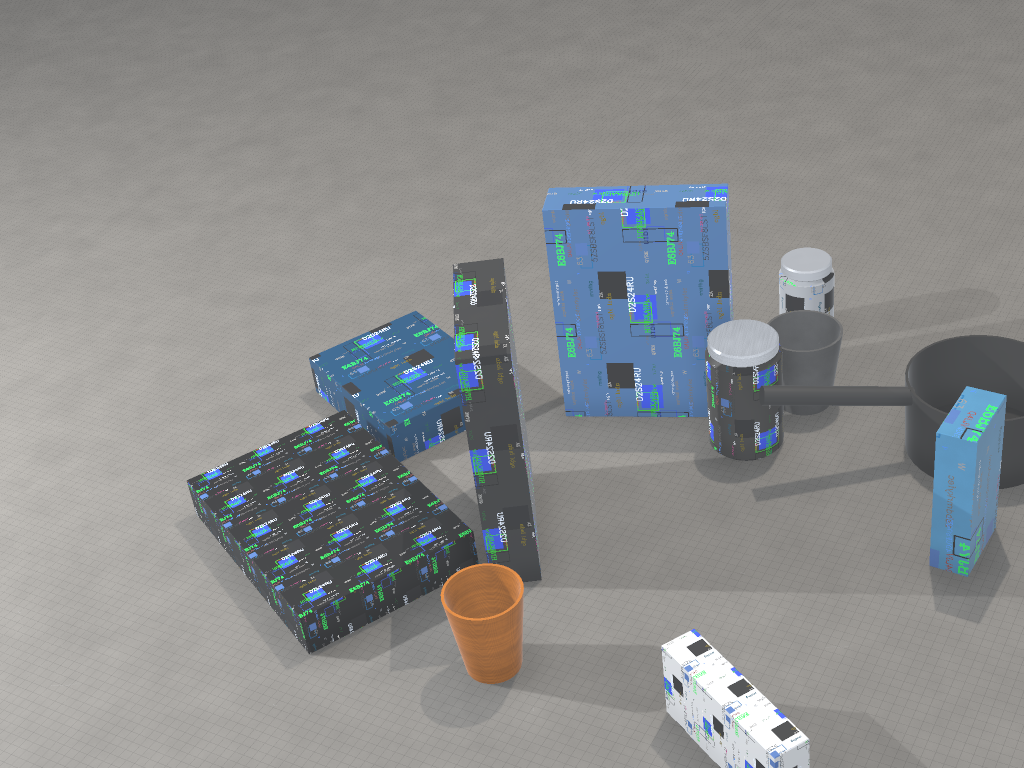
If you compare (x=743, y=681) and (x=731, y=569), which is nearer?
(x=743, y=681)

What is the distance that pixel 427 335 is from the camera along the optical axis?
77.92 inches

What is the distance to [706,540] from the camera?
5.477 feet

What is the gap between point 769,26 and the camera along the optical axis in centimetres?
283.6

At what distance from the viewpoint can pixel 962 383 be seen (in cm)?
180.1

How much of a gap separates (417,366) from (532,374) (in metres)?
0.155

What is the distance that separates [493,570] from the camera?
5.014ft

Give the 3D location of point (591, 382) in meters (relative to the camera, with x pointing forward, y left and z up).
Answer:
(1.854, -0.096, 0.002)

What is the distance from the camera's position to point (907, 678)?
1.471m

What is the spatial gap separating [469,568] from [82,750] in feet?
1.391

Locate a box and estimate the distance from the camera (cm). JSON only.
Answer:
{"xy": [331, 528], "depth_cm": 167.7}

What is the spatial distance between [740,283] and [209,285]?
78.1 centimetres

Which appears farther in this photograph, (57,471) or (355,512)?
(57,471)

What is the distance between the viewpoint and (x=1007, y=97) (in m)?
2.480

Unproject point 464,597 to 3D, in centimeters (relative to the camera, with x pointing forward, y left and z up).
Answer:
(153.6, 4.8, -21.5)

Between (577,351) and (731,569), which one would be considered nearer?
(731,569)

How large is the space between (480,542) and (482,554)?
0.021 metres

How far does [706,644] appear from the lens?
141.4 cm
